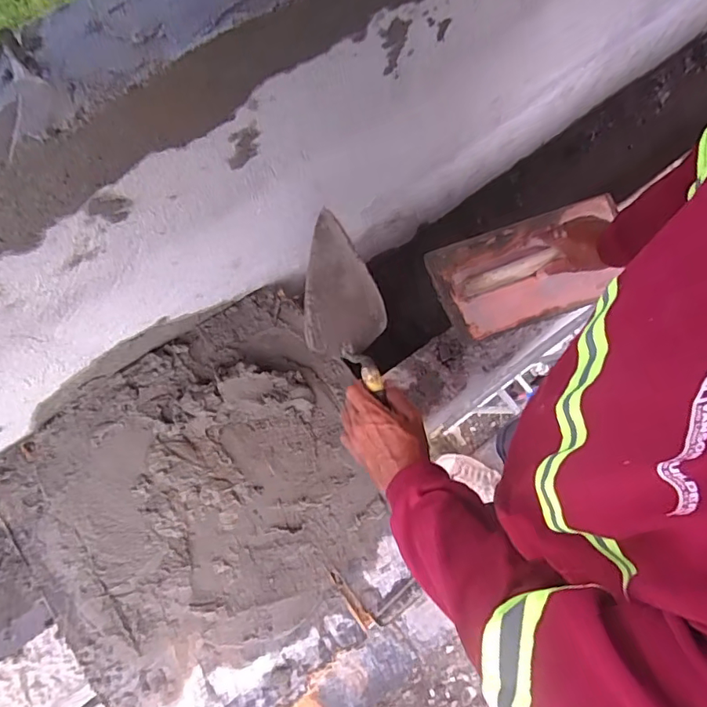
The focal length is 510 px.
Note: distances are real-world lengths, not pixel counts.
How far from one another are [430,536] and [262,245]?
44.6cm

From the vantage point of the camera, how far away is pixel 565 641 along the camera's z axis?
1.025 feet

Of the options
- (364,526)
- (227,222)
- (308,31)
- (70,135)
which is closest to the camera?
(70,135)

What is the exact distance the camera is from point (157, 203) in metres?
0.521

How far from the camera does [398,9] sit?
521 mm

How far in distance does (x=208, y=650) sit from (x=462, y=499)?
1.301ft

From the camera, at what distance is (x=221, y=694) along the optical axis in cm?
62.4

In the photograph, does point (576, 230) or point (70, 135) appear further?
point (576, 230)

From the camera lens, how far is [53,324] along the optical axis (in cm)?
56.2

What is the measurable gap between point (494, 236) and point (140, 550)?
699 millimetres

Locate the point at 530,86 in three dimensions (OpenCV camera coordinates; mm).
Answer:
(298, -450, 860)

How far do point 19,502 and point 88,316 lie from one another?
0.983 feet

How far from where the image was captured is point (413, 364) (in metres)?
0.770

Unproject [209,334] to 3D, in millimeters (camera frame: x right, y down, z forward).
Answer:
(-216, -29, 768)

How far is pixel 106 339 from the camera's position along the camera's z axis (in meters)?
0.658

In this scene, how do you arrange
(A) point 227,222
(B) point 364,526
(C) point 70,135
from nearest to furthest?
(C) point 70,135 → (A) point 227,222 → (B) point 364,526

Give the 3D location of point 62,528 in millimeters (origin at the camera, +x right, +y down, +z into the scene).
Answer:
(-389, 234, 682)

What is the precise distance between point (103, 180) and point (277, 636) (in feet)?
1.832

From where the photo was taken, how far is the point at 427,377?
763mm

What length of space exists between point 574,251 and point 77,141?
2.056 feet

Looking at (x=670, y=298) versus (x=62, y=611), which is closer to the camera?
(x=670, y=298)

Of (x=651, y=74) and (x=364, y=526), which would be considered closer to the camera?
(x=364, y=526)

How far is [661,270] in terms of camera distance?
352 mm
